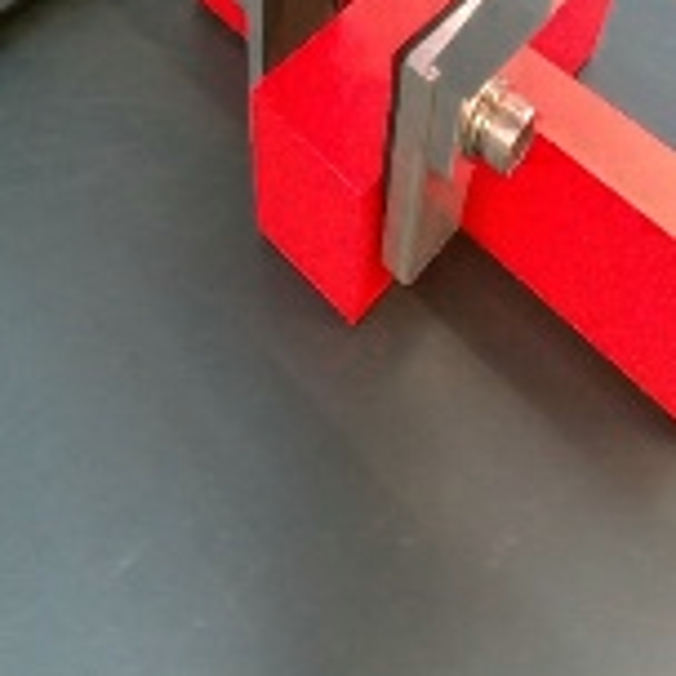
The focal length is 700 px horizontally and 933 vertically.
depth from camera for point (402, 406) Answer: 14.5 centimeters.
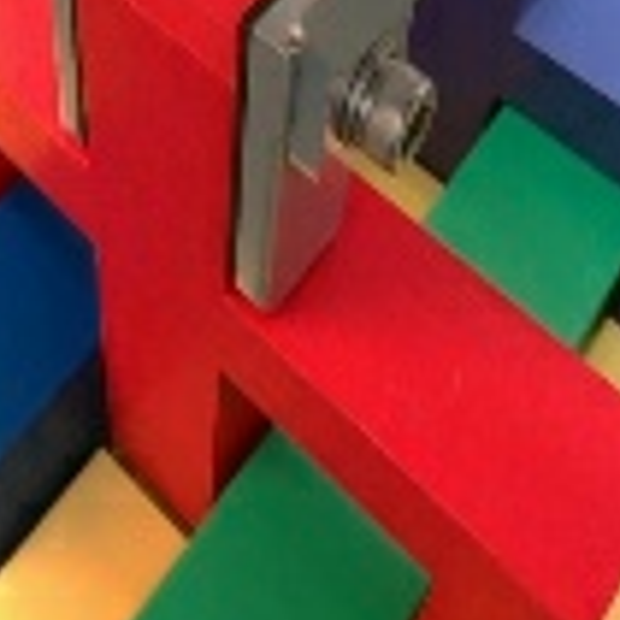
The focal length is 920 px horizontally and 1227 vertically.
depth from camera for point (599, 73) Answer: 21.5 centimeters.
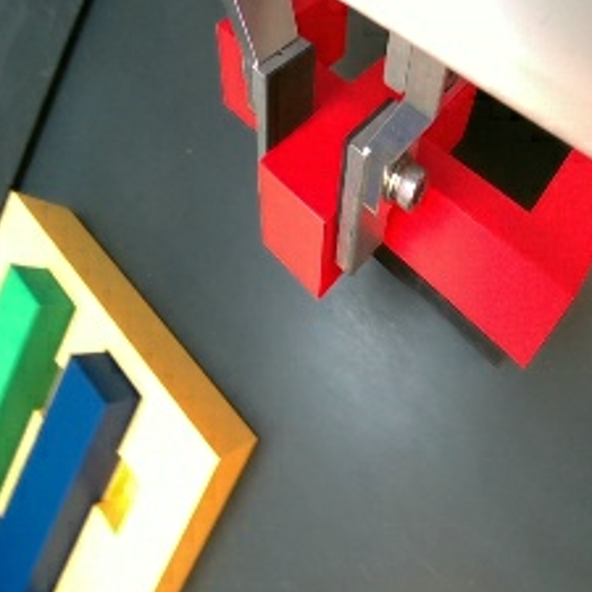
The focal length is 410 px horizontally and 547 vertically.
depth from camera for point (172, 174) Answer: 32.4 centimeters.
